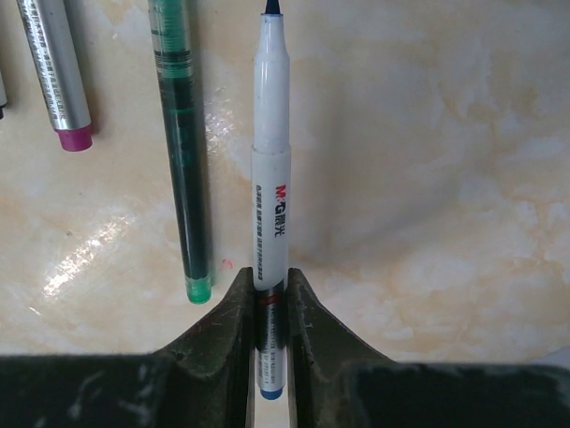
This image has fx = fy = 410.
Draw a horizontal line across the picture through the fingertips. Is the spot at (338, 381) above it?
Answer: no
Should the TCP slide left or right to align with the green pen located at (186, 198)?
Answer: left
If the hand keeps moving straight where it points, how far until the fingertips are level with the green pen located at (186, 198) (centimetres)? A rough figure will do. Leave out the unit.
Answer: 1
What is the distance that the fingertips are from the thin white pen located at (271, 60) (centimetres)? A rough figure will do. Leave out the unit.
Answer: 8
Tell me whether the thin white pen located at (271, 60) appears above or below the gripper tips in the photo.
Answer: above
